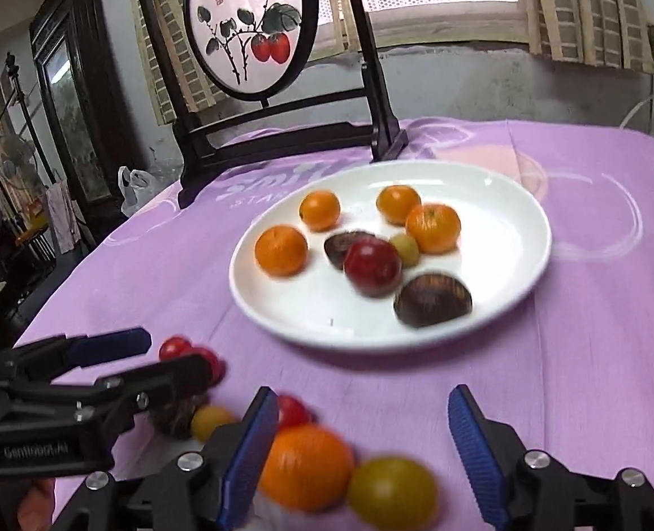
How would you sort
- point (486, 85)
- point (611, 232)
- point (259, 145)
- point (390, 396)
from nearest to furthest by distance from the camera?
point (390, 396)
point (611, 232)
point (259, 145)
point (486, 85)

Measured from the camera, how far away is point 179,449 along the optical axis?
0.187 meters

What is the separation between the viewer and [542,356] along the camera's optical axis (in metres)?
0.167

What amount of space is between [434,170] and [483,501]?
323 mm

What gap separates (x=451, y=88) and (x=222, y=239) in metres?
0.846

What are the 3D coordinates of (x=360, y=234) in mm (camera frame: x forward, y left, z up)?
(271, -26, 24)

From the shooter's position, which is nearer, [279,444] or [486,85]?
[279,444]

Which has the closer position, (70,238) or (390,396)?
(390,396)

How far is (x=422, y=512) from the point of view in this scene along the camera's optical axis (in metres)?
0.106

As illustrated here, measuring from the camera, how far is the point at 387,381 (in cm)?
19.1

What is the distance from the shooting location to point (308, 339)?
0.186 m

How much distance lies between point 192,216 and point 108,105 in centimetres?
127.6

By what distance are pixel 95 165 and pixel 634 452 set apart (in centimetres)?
189.4

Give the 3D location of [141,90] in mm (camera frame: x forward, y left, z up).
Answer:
(1284, 865, 819)

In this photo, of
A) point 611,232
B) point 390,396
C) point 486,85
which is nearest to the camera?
point 390,396

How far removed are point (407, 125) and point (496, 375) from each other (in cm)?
45.7

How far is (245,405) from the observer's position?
0.667 feet

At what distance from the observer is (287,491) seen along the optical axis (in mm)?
124

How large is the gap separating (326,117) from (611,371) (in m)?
1.119

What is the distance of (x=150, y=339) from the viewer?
0.206 meters

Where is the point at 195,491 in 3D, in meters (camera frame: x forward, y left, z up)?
(0.066, 0.033, -0.052)

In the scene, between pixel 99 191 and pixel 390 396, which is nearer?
pixel 390 396

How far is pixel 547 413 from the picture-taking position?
0.140 m
